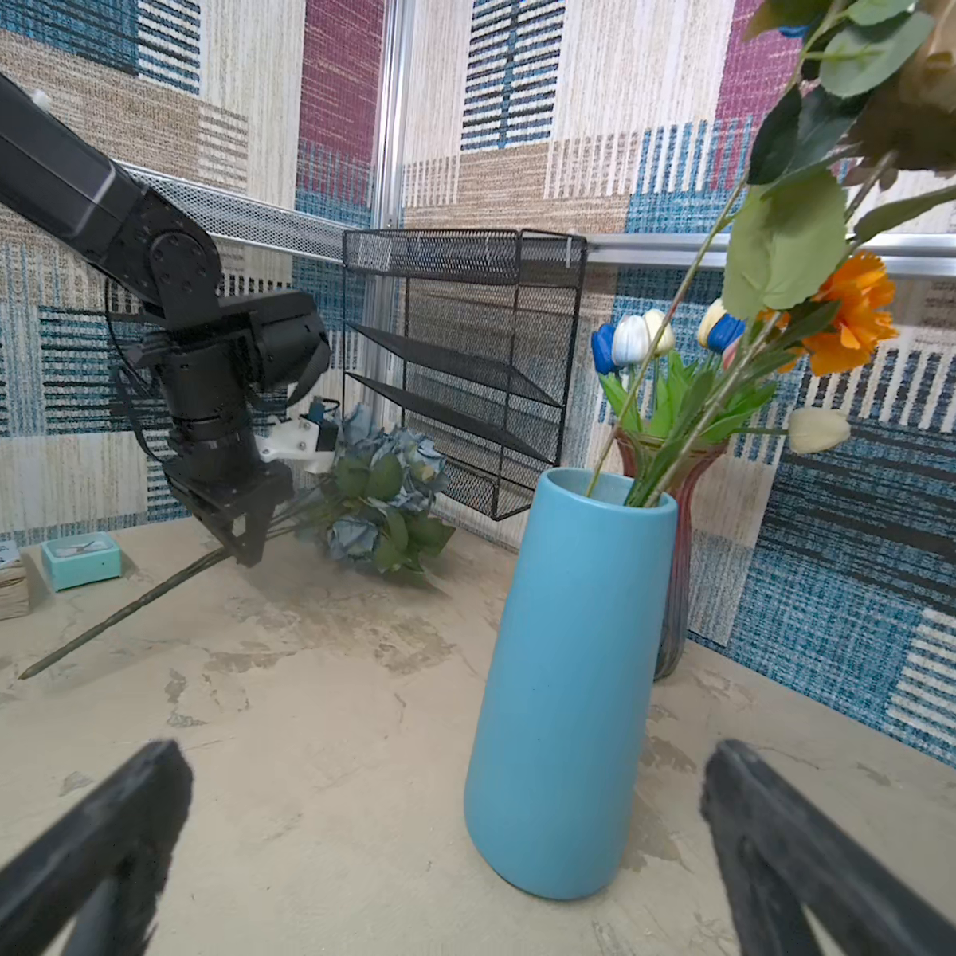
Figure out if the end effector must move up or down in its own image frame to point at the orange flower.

up

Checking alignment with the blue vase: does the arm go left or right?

right

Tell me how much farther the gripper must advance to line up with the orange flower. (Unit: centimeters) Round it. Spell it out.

twenty-two centimetres

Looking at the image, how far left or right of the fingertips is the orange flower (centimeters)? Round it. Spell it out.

twenty-one centimetres to the right

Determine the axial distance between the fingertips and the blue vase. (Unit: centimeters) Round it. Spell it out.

fourteen centimetres

